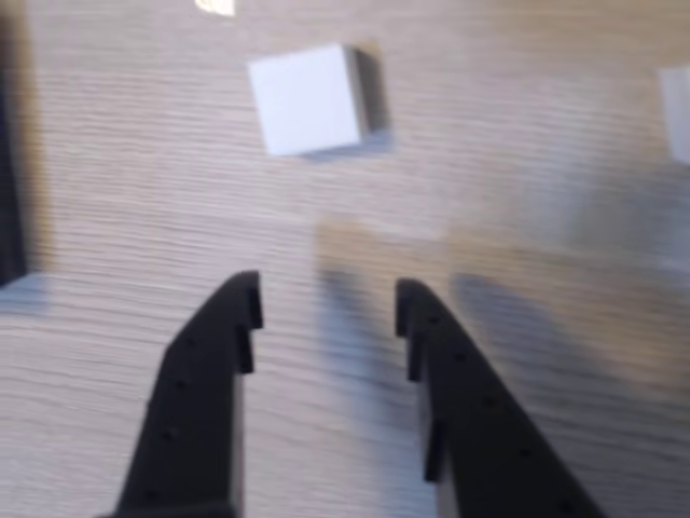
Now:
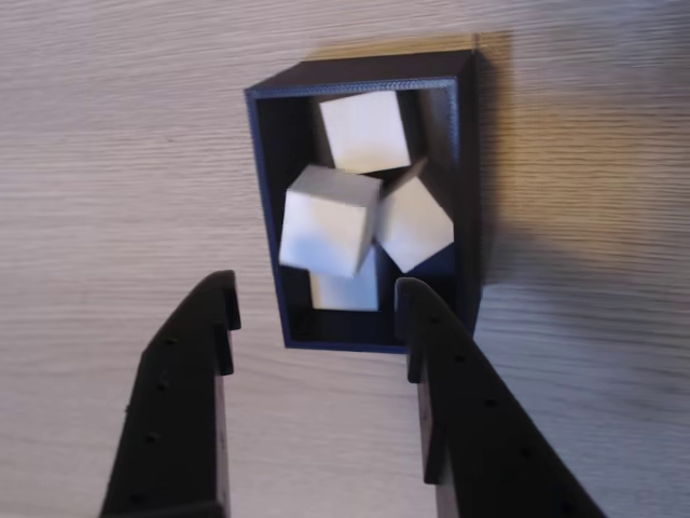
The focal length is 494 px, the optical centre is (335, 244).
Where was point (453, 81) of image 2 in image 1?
moved
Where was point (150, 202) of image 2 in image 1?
out of view
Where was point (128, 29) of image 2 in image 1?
out of view
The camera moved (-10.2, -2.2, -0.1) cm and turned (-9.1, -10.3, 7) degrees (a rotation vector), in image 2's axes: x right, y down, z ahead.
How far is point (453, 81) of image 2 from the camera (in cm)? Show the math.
Match in image 1: it moved, so can't triangulate
Depth: about 11.5 cm
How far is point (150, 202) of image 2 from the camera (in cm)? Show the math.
Match in image 1: out of view, so can't triangulate
Depth: about 19.7 cm
